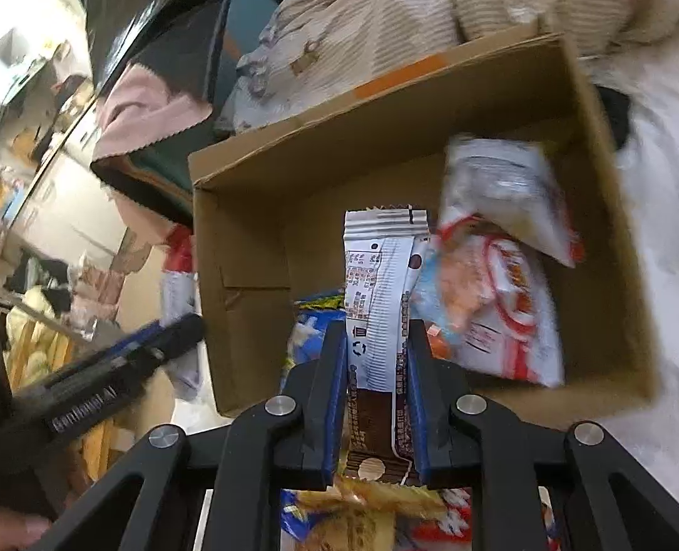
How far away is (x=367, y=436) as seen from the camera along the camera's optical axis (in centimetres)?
10.7

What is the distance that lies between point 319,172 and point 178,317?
156 mm

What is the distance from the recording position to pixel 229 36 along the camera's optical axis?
0.793m

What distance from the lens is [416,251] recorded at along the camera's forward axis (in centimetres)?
12.9

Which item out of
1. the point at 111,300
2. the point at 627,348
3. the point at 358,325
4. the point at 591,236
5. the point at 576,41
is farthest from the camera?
the point at 111,300

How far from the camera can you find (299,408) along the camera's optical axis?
0.082m

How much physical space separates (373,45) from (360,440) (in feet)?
1.629

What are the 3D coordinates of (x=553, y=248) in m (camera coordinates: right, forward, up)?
(0.118, 0.189, 0.013)

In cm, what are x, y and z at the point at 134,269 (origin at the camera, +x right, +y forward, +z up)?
(-127.2, 215.9, 1.0)

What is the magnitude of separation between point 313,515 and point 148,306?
1831 millimetres

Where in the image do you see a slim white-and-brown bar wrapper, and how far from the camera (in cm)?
[382,307], 12.2 cm

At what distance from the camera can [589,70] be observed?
0.912 ft

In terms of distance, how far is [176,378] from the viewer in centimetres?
21.8

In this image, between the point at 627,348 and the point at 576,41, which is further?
the point at 576,41

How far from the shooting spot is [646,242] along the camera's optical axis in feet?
0.681

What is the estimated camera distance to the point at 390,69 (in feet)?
1.463

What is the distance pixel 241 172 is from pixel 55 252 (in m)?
2.486

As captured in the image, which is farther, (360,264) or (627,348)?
(627,348)
